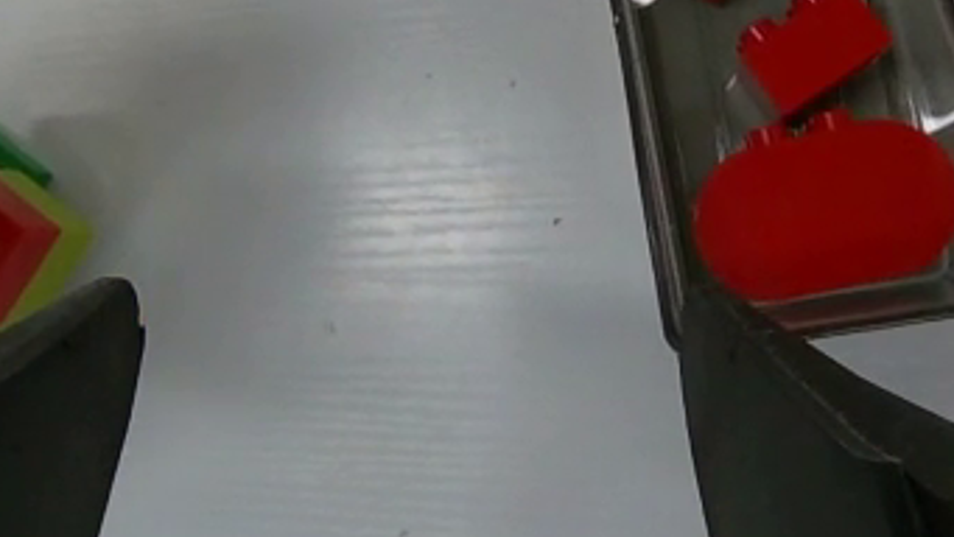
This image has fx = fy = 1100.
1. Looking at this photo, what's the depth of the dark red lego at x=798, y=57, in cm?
Approximately 26.9 centimeters.
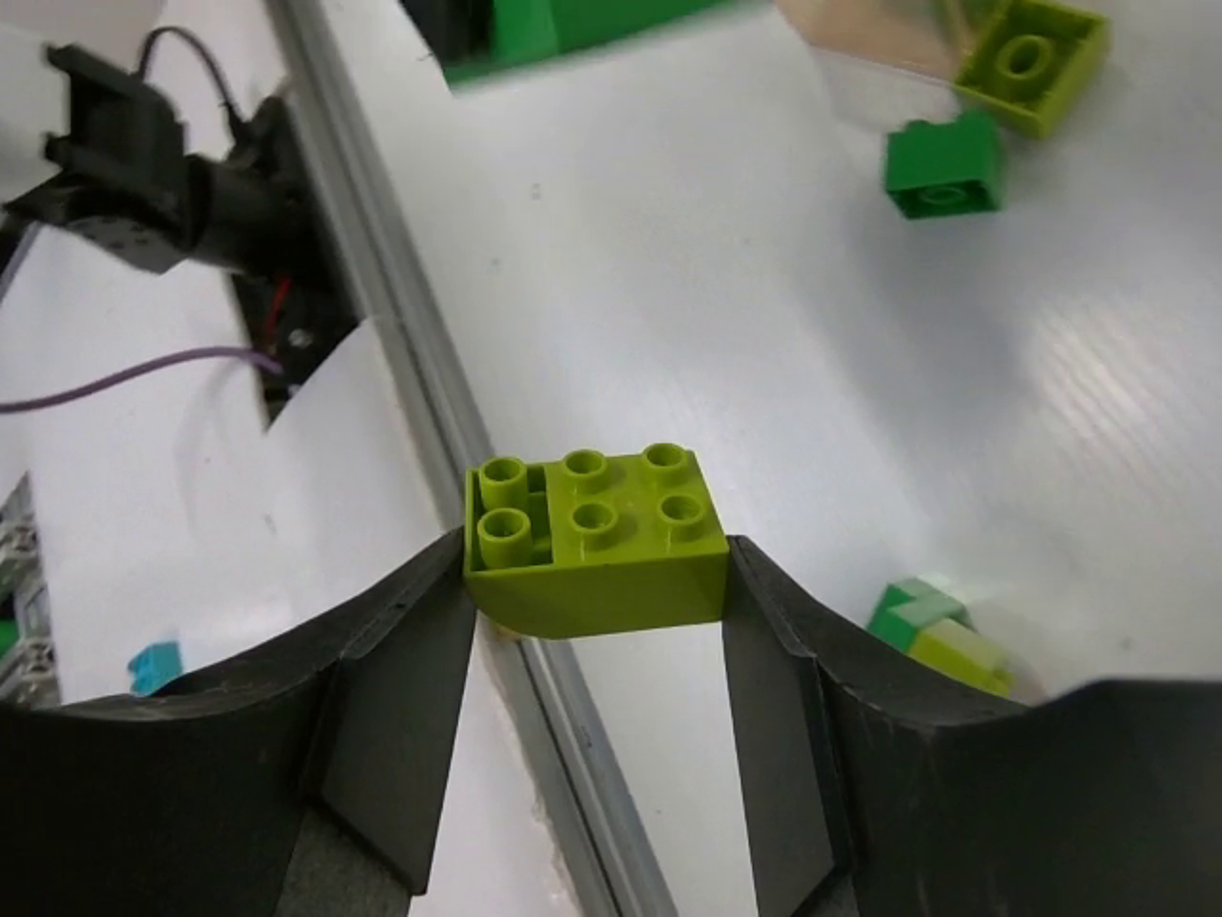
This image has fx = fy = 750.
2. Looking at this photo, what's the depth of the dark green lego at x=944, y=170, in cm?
Approximately 23.0 centimeters.
